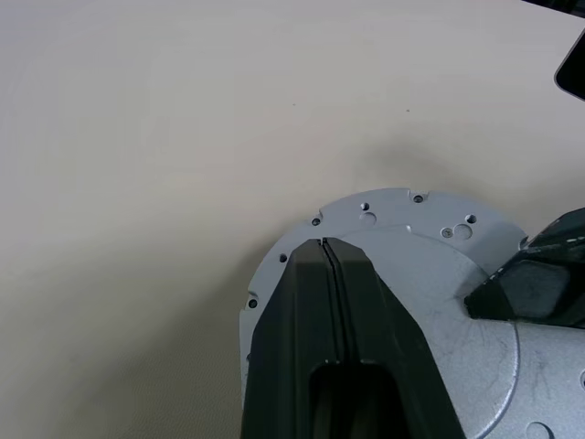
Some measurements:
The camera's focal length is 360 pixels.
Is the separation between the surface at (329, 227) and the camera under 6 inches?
yes
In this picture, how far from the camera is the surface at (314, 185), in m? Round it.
That's 0.19 meters.
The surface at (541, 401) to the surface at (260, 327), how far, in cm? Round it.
approx 7 centimeters
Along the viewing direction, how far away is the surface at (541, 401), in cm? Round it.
About 8 centimeters.
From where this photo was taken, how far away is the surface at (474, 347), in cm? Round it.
Its depth is about 9 centimeters.
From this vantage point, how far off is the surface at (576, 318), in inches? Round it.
About 3 inches from the camera.
